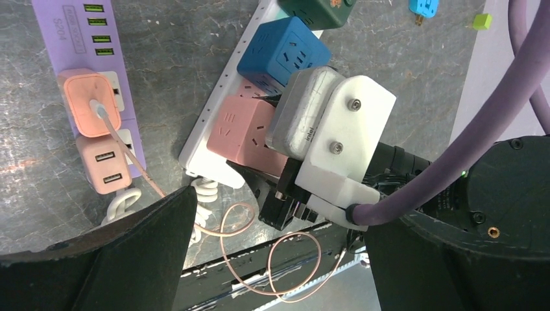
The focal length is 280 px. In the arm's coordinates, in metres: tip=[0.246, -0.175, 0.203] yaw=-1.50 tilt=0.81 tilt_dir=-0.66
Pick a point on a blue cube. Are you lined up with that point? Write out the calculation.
Blue cube: at (285, 50)
Where the gripper would land if lowered straight down: (171, 128)
Error right in the image ≈ 0.084 m
Error up in the image ≈ 0.077 m
Image right, in the arm's axes = (cos(yaw), sin(yaw)) = (cos(-1.50), sin(-1.50)) = (0.071, -0.997)
Image up, in the arm's axes = (-sin(yaw), cos(yaw)) = (0.997, 0.071)
Move = error right × image right + error up × image up = 0.084 × (0.071, -0.997) + 0.077 × (0.997, 0.071) = (0.083, -0.078) m
New position = tip + move = (0.246, -0.175) + (0.083, -0.078) = (0.329, -0.253) m
Distance to move = √(0.083² + (-0.078)²) = 0.114 m
Lined up (within 0.02 m)? 0.114 ≥ 0.02, so no
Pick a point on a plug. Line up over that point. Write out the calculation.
Plug: at (102, 155)
Where the gripper would land if lowered straight down: (171, 128)
Error right in the image ≈ -0.070 m
Error up in the image ≈ 0.003 m
Image right, in the arm's axes = (cos(yaw), sin(yaw)) = (cos(-1.50), sin(-1.50)) = (0.071, -0.997)
Image up, in the arm's axes = (-sin(yaw), cos(yaw)) = (0.997, 0.071)
Move = error right × image right + error up × image up = -0.070 × (0.071, -0.997) + 0.003 × (0.997, 0.071) = (-0.002, 0.070) m
New position = tip + move = (0.246, -0.175) + (-0.002, 0.070) = (0.244, -0.105) m
Distance to move = √((-0.002)² + 0.070²) = 0.070 m
Lined up before the move (within 0.02 m)? 0.070 ≥ 0.02, so no
